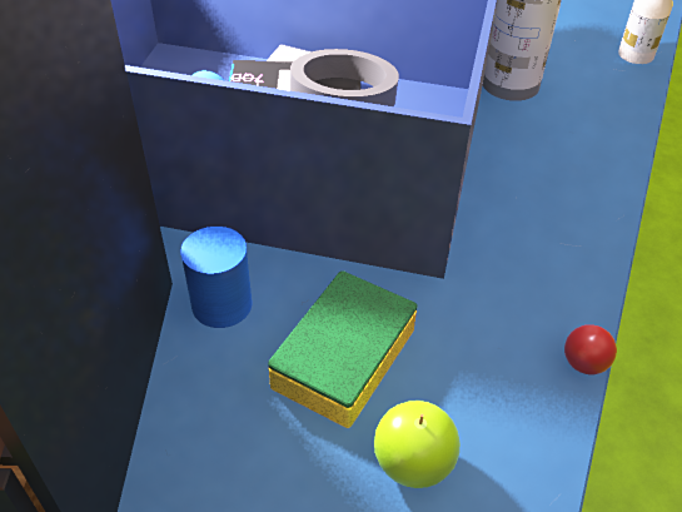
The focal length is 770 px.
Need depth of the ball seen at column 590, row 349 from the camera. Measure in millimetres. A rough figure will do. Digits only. 599
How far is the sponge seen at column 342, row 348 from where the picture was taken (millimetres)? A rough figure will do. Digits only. 595
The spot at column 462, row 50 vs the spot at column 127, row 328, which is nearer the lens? spot at column 127, row 328
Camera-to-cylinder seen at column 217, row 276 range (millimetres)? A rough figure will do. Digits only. 604
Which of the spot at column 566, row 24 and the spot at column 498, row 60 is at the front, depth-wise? spot at column 498, row 60
